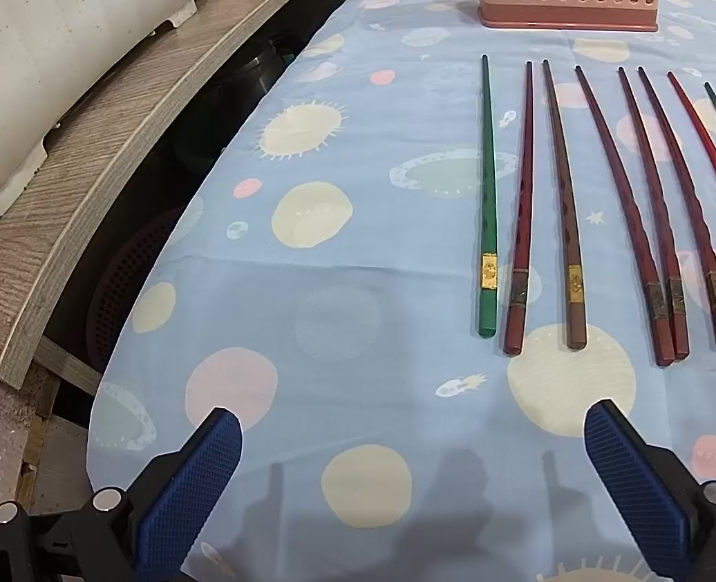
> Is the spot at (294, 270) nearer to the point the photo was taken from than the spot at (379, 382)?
No.
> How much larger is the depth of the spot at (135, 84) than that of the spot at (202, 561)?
0.138 meters.
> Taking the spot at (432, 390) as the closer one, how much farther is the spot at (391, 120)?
0.103 meters.
